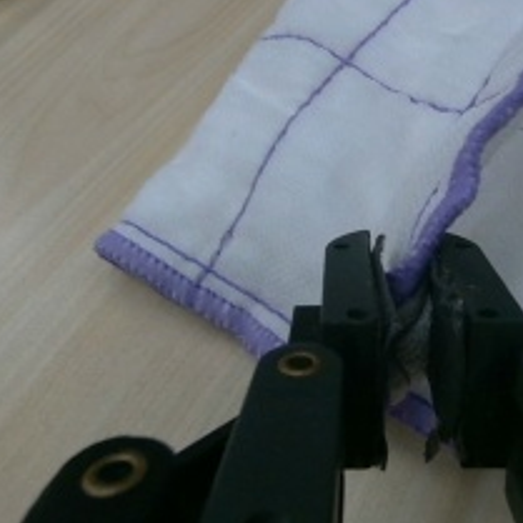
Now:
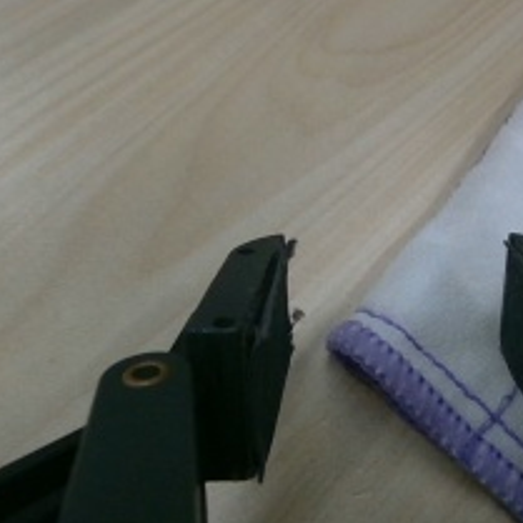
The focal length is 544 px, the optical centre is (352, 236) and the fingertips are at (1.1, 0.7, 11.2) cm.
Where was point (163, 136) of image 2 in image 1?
[2, 147]
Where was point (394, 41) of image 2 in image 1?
[175, 36]
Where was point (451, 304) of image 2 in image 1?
[171, 200]
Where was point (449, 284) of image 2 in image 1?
[171, 187]
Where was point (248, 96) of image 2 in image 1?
[65, 104]
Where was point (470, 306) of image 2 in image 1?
[185, 198]
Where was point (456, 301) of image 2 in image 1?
[175, 198]
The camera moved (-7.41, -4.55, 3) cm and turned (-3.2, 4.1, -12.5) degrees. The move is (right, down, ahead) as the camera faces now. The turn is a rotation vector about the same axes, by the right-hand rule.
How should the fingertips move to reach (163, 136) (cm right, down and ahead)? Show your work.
In image 1: (2, 147)
Lens distortion: small
Corrected for the turn = (2, 147) rotated by (3.2, -4.1, 12.5) degrees = (-28, 27)
Parallax in x = -28 − 163 = -191 px
Pixels from centre = -28 − 352 = -380 px
Depth = (focal length × move right − pixels from centre × move ahead) ÷ parallax = (544 × (-7.41) − (-380) × 3) ÷ (-191) = (-4031.04 − (-1140)) ÷ (-191) = -2891.04 ÷ (-191) = 15.1 cm
Right of the camera = (x − centre x) × depth ÷ focal length = (163 − 352) × 15.1 ÷ 544 = -5.2 cm
Down from the camera = (y − centre y) × depth ÷ focal length = (136 − 236) × 15.1 ÷ 544 = -2.8 cm
From the fingertips = (right, down, depth) − fingertips = (-5.2, -2.8, 15.1) − (1.1, 0.7, 11.2) = (-6.3, -3.5, 3.9) cm
Between the fingers? no
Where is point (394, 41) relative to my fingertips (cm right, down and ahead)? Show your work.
In image 1: (175, 36)
Lens distortion: small
Corrected for the turn = (175, 36) rotated by (3.2, -4.1, 12.5) degrees = (180, -44)
Parallax in x = 180 − 394 = -214 px
Pixels from centre = 180 − 352 = -172 px
Depth = (focal length × move right − pixels from centre × move ahead) ÷ parallax = (544 × (-7.41) − (-172) × 3) ÷ (-214) = (-4031.04 − (-516)) ÷ (-214) = -3515.04 ÷ (-214) = 16.4 cm
Right of the camera = (x − centre x) × depth ÷ focal length = (394 − 352) × 16.4 ÷ 544 = 1.3 cm
Down from the camera = (y − centre y) × depth ÷ focal length = (41 − 236) × 16.4 ÷ 544 = -5.9 cm
From the fingertips = (right, down, depth) − fingertips = (1.3, -5.9, 16.4) − (1.1, 0.7, 11.2) = (0.2, -6.6, 5.2) cm
Between the fingers? no
